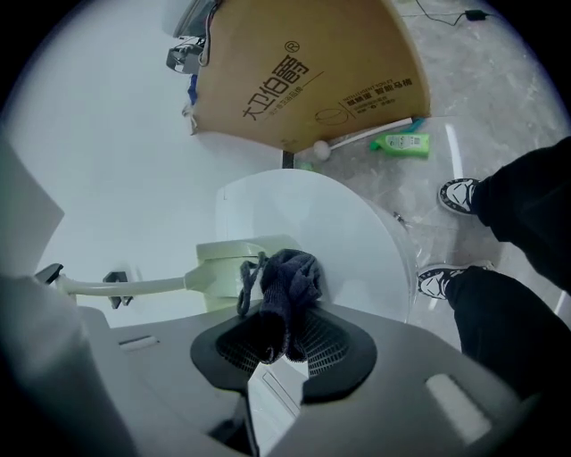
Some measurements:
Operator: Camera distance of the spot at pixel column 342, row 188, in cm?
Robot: Approx. 11.5 cm
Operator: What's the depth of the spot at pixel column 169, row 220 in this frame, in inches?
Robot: Approx. 20.8 in
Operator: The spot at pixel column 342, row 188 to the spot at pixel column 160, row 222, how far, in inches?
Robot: Approx. 29.8 in
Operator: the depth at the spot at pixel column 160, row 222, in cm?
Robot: Approx. 50.6 cm
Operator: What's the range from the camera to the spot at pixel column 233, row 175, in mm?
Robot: Approx. 675 mm
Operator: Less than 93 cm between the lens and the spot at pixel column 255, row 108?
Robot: Yes
